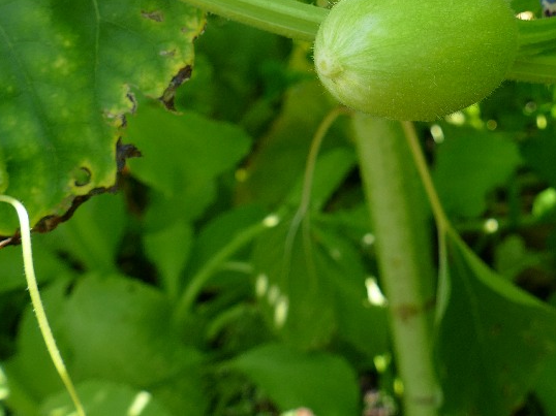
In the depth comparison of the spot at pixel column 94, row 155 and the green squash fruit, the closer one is the green squash fruit.
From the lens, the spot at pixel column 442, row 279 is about 23.9 inches away.
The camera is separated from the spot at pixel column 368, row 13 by 15.0 inches.
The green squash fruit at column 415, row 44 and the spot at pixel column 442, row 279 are 10.2 inches apart.
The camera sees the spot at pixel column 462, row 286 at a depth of 23.9 inches.
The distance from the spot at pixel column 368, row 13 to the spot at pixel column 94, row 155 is 5.8 inches.
